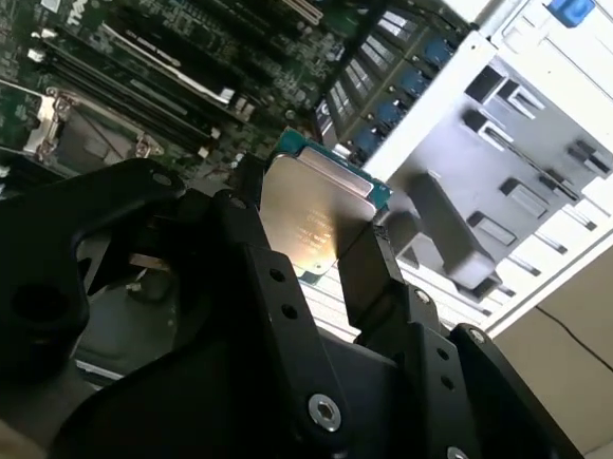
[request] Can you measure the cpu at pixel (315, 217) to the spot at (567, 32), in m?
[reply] 0.358 meters
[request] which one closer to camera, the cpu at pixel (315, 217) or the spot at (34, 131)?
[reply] The cpu at pixel (315, 217)
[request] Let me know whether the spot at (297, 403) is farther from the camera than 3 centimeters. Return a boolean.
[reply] True
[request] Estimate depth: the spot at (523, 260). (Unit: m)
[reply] 0.502 meters
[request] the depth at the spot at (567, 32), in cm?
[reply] 36.5 centimeters
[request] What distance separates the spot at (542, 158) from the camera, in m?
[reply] 0.420 meters
